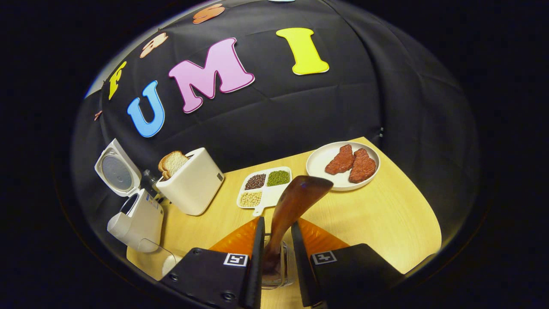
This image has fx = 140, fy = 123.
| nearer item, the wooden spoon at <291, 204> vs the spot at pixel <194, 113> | wooden spoon at <291, 204> |
